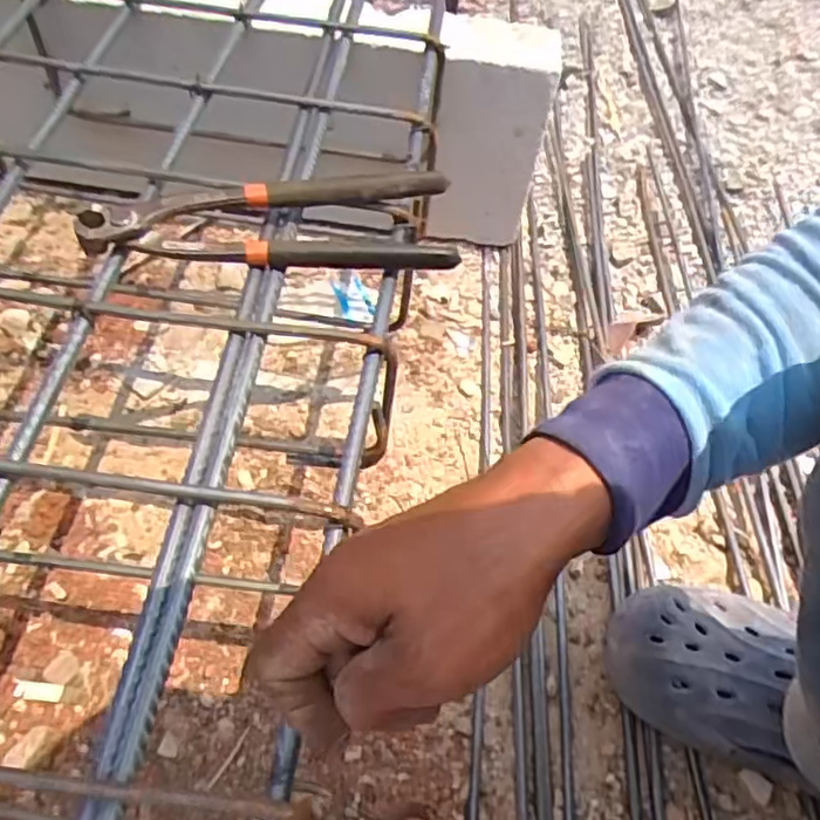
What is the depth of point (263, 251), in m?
0.430
